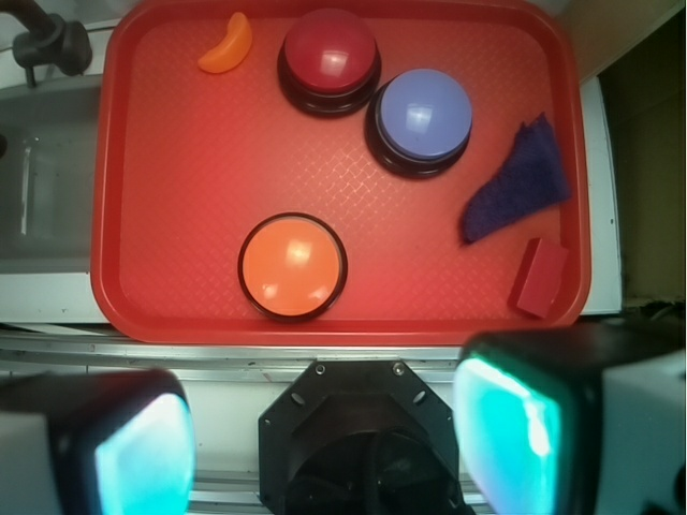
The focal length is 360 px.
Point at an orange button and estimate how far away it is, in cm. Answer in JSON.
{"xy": [291, 265], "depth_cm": 25.8}
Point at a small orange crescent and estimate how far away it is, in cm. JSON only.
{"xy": [228, 48], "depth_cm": 29.1}
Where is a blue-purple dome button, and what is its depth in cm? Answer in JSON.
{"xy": [422, 116], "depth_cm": 26.8}
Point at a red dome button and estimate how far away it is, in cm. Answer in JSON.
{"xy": [330, 53], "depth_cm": 26.8}
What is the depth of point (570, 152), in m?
0.288
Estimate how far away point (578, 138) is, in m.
0.285
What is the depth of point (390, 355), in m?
0.278
